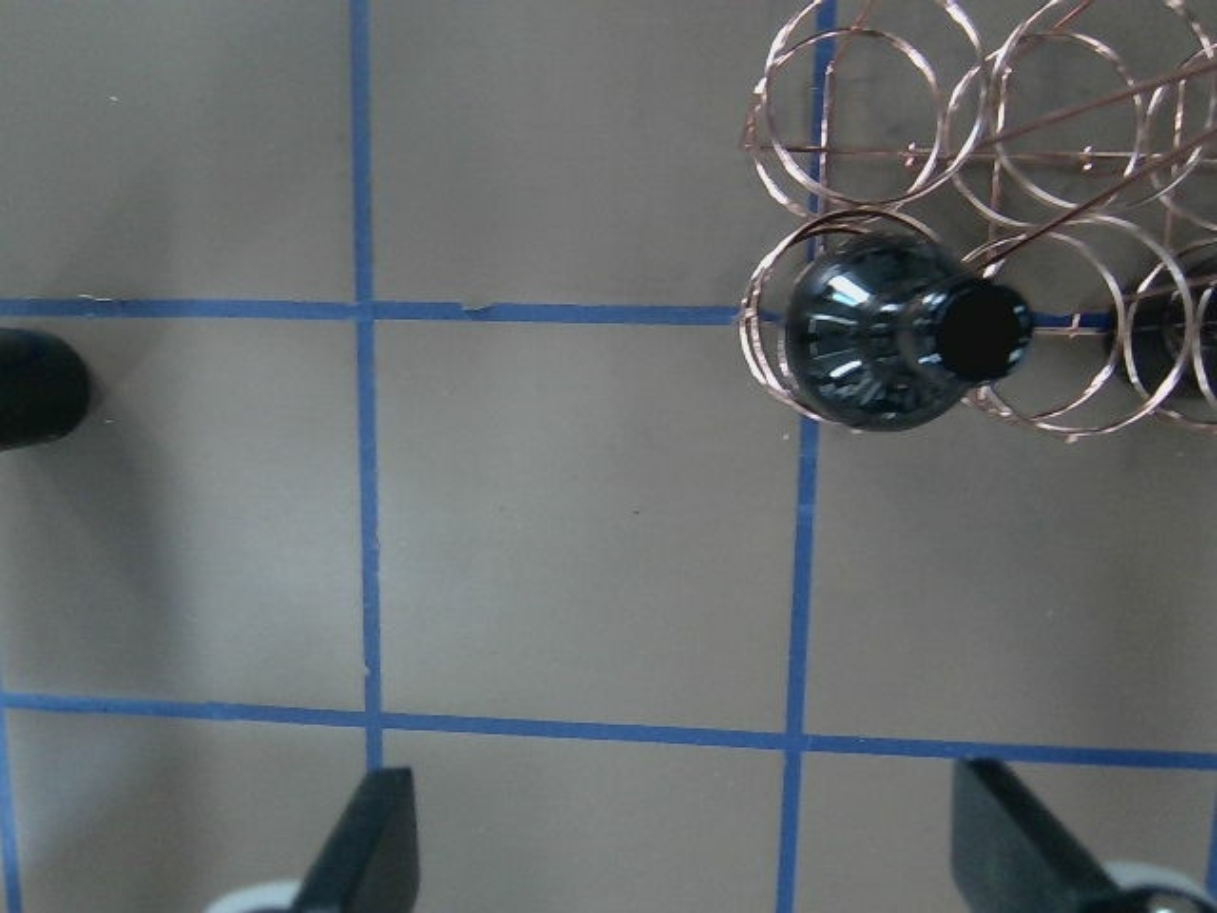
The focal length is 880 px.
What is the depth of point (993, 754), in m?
0.494
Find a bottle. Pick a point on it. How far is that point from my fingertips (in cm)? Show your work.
Where the fingertips would meet: at (679, 781), depth ≈ 16.0 cm
Bottle: at (894, 328), depth ≈ 25.5 cm
Forward = object depth - fingertip depth = 25.5 - 16.0 = 9.5 cm
Right of the fingertips ≈ 6.9 cm
Down from the fingertips ≈ -9.6 cm
Total distance = √(forward² + right² + down²) = √(9.5² + 6.9² + (-9.6)²) = 15.2 cm
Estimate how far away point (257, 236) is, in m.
0.483
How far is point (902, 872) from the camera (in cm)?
50.9
